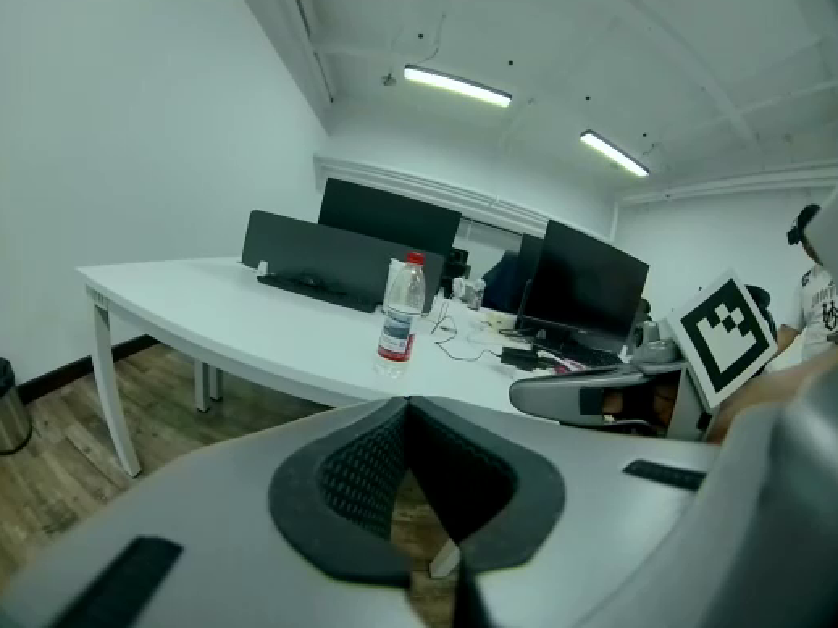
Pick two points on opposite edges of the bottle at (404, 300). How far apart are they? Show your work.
Physical size ≈ 22.4 cm
Edges: (385, 373), (417, 253)
Apparent size = sqrt((417 - 385)^2 + (373 - 253)^2) = 124 px
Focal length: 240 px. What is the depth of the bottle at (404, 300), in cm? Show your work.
Depth = focal length * physical size / apparent size = 240 * 22.4 / 124 = 43.4 cm
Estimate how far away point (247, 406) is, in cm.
111.2
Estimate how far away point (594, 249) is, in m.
0.768
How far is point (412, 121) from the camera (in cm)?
331.4
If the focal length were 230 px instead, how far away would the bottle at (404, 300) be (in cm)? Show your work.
Depth = focal length * physical size / apparent size = 230 * 22.4 / 124 = 41.5 cm
